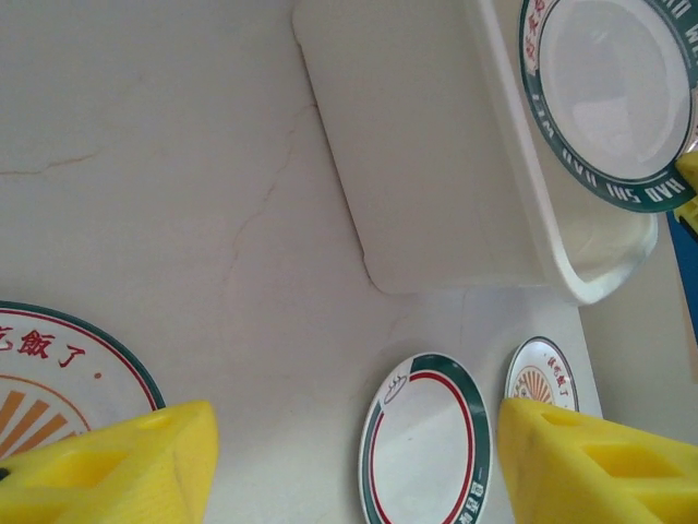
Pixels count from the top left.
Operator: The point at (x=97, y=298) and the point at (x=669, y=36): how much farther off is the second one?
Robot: About 5.0 centimeters.
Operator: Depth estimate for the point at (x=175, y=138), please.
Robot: About 29.2 centimeters.
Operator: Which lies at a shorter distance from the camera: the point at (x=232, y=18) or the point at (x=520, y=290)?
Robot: The point at (x=232, y=18).
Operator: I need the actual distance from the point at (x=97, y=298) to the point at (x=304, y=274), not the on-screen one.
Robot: About 14.7 centimeters.
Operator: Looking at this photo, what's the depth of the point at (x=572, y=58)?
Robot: About 27.5 centimeters.
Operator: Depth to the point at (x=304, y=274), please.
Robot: About 34.3 centimeters.
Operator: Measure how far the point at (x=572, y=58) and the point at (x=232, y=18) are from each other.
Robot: About 25.3 centimeters.
